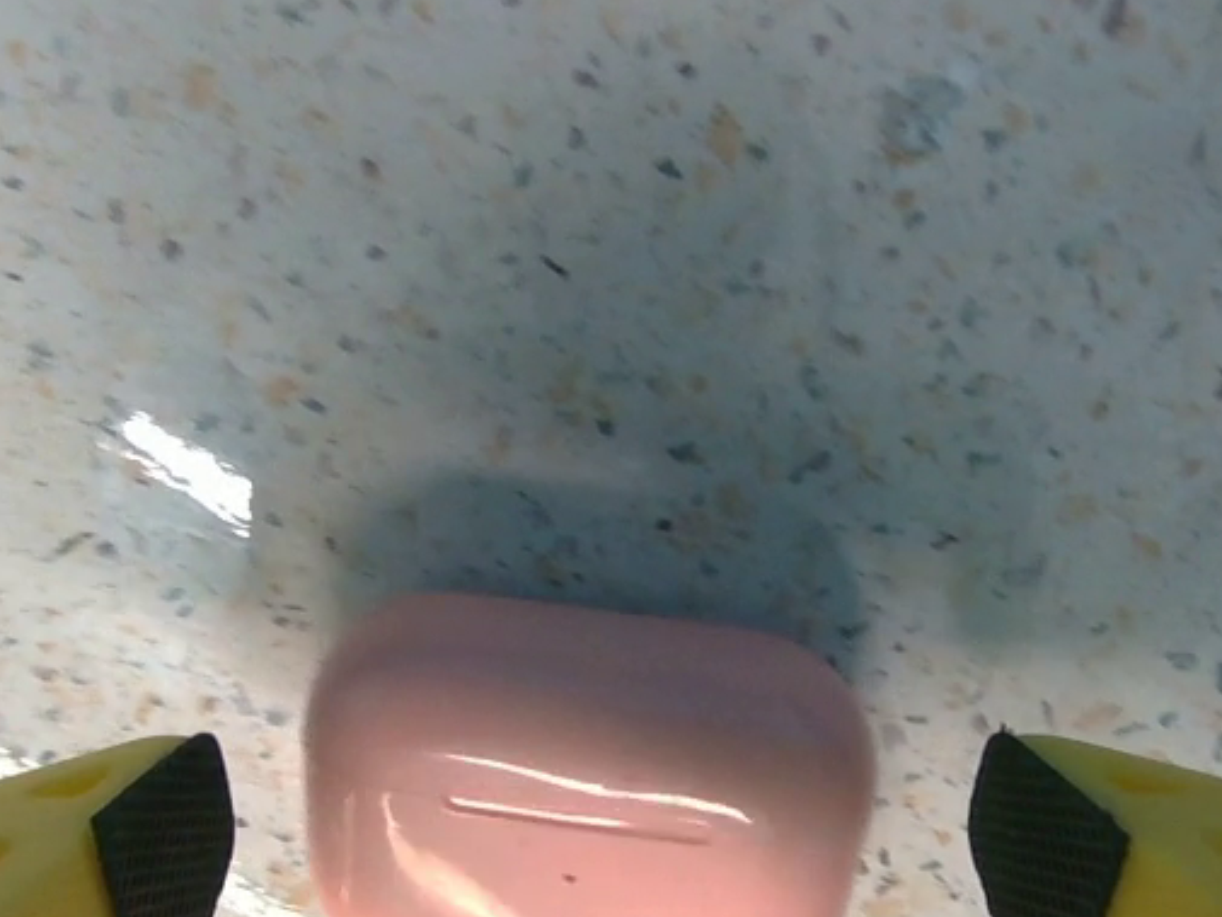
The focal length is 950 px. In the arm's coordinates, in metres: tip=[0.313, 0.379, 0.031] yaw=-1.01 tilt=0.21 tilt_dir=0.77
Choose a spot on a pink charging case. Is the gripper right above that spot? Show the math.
Pink charging case: at (586, 797)
Going straight down, the gripper lands at: (598, 781)
Offset right in the image ≈ -0.001 m
Offset up in the image ≈ -0.002 m
Image right, in the arm's axes = (cos(yaw), sin(yaw)) = (cos(-1.01), sin(-1.01)) = (0.532, -0.847)
Image up, in the arm's axes = (-sin(yaw), cos(yaw)) = (0.847, 0.532)
Move = offset right × image right + offset up × image up = -0.001 × (0.532, -0.847) + (-0.002) × (0.847, 0.532) = (-0.002, 0.000) m
Goal = tip + move = (0.313, 0.379) + (-0.002, 0.000) = (0.311, 0.379) m
Length of the move = √((-0.002)² + 0.000²) = 0.002 m
Lined up (within 0.02 m)? 0.002 < 0.02, so yes
